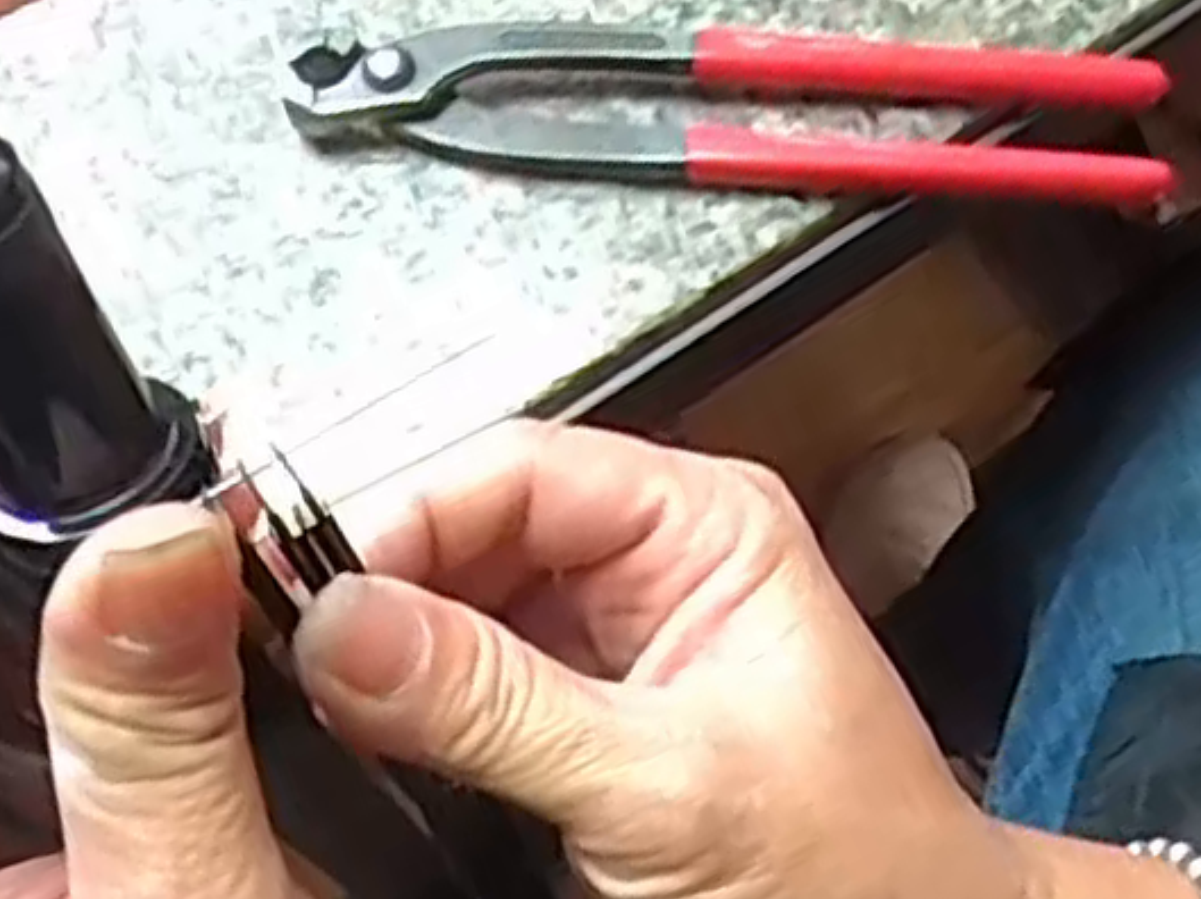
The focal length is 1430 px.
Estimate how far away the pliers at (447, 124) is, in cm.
33.0
